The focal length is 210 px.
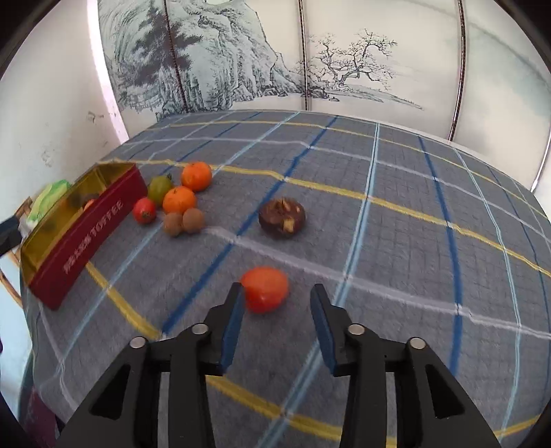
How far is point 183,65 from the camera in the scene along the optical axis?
0.57m

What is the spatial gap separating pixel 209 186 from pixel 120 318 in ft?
0.63

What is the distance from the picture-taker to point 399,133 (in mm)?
383

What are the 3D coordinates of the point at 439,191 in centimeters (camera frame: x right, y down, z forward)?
(23.0, -5.9, 23.0)

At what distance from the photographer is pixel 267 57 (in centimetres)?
51.7

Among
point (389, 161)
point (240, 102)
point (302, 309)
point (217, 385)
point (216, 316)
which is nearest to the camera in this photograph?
point (216, 316)

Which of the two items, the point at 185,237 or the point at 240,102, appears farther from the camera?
the point at 240,102

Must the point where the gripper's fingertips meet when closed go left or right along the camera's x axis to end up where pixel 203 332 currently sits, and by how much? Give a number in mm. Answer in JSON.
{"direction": "left", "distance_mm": 30}

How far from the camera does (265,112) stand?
51.1 cm

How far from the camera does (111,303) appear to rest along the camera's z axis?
0.15m

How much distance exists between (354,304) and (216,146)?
13.84 inches

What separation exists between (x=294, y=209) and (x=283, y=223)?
1.7cm

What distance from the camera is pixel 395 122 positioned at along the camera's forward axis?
1.709 ft

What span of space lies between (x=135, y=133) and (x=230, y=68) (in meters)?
0.69

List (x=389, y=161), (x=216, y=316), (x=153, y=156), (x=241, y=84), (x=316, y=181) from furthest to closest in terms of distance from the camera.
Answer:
(x=241, y=84)
(x=153, y=156)
(x=389, y=161)
(x=316, y=181)
(x=216, y=316)

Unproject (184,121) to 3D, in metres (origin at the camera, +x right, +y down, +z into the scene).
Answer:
(-0.298, -0.365, 0.574)

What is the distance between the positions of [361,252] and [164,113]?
99.5 cm

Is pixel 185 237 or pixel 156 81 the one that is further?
pixel 156 81

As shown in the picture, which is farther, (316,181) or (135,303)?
(316,181)

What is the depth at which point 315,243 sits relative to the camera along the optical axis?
186mm

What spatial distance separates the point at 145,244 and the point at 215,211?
88 millimetres

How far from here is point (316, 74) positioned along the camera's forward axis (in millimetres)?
523

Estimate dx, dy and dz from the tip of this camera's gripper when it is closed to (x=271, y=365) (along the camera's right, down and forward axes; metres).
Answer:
(-0.004, 0.048, -0.012)

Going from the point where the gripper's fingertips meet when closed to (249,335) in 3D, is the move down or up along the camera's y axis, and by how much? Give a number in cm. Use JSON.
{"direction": "down", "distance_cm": 3.3}

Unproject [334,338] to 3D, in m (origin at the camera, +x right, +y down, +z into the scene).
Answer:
(0.023, 0.042, 0.075)

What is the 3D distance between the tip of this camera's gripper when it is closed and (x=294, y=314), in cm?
2.7

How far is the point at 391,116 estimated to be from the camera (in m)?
0.52
